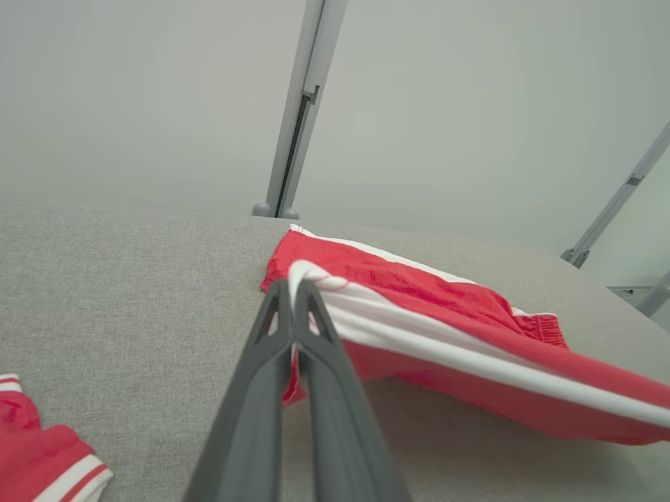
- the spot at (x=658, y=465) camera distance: 28.7 centimeters
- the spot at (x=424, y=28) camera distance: 67.4 centimeters
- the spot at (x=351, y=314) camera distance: 11.8 centimeters
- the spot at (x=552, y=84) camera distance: 82.6 centimeters
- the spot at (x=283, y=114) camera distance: 69.9 centimeters
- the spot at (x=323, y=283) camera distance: 11.3 centimeters
